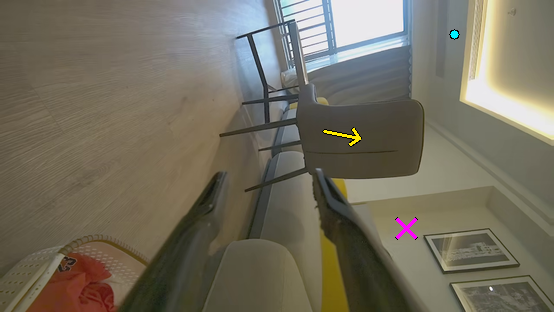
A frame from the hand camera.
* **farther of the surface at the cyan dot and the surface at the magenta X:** surface at the cyan dot
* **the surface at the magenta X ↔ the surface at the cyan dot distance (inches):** 117
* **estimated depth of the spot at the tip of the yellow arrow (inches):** 39
